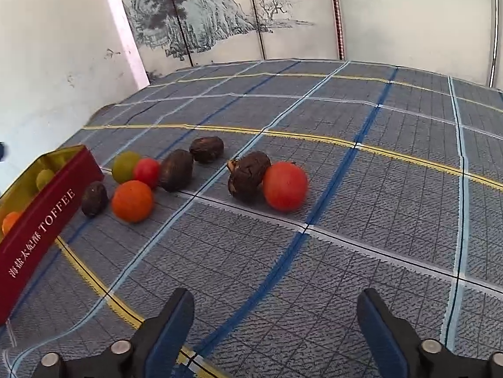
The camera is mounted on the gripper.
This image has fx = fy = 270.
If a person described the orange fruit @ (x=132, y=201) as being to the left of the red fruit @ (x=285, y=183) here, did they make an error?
no
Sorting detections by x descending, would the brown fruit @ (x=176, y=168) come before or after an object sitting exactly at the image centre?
after
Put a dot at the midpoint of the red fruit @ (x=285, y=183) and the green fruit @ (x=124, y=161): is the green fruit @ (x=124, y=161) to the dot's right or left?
left
